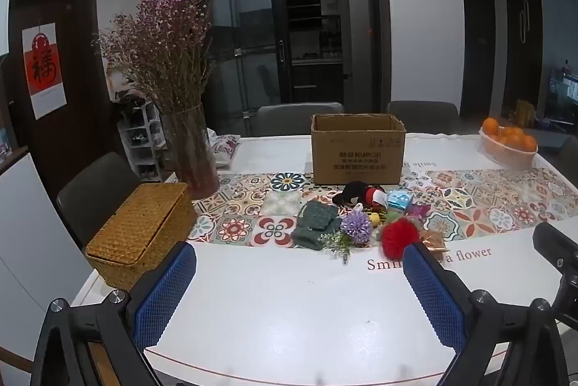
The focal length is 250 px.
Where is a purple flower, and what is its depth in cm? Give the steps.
Position in the image: (355, 223)
Opposite edges: (349, 235), (368, 216)
Size in the image = √((368 − 349)² + (235 − 216)²) = 27 px
Physical size ≈ 4.9 cm
Distance from the camera = focal length × physical size ÷ size in the image = 250 × 4.9 ÷ 27 = 45.4 cm
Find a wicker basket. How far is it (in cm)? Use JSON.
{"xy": [158, 216], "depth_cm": 43.7}
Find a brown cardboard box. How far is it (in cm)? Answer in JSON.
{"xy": [362, 147], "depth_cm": 58.7}
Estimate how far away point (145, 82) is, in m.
0.467
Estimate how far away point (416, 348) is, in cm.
26.6
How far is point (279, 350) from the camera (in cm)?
29.2
